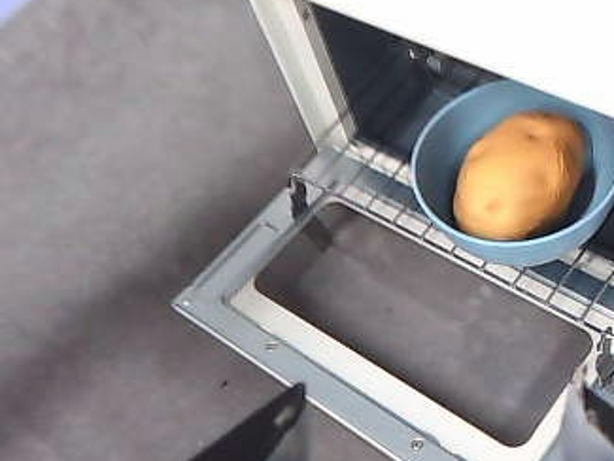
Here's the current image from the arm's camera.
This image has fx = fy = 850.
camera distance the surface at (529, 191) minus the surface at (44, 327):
-219mm.
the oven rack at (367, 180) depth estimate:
622mm.
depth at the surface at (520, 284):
548mm.
